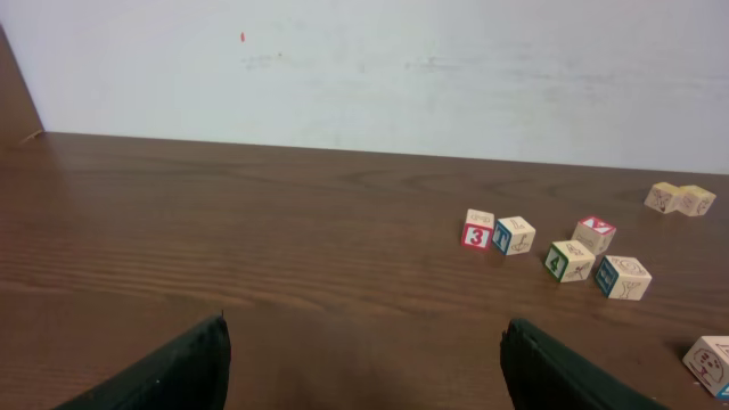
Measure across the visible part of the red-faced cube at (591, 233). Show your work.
Real span ≈ 3.9 cm
Endpoints: (576, 225), (609, 243)
Span in pixels = sqrt((609 - 576)^2 + (243 - 225)^2) = 38 px
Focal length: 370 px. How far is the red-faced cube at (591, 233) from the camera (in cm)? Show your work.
Depth = focal length * real span / span in pixels = 370 * 3.9 / 38 = 38.0 cm
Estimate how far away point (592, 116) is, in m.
0.58
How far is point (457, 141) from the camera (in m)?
0.61
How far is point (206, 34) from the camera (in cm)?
55.0
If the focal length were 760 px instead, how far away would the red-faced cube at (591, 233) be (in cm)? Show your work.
Depth = focal length * real span / span in pixels = 760 * 3.9 / 38 = 78.0 cm
